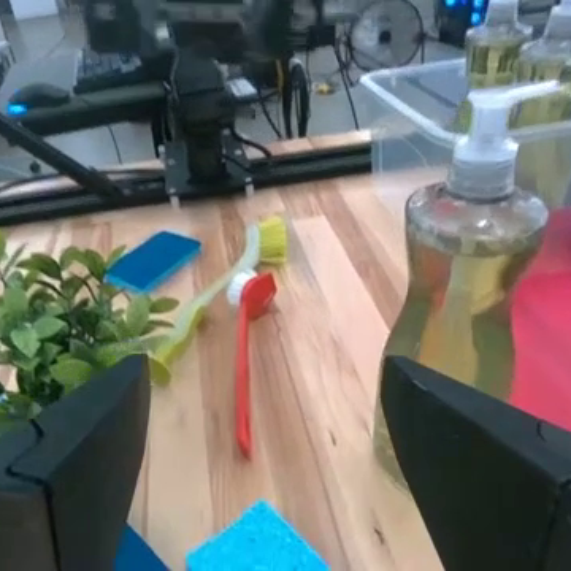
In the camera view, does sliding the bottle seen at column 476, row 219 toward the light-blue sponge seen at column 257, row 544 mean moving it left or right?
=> left
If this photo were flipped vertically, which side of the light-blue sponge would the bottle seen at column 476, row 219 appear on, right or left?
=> right
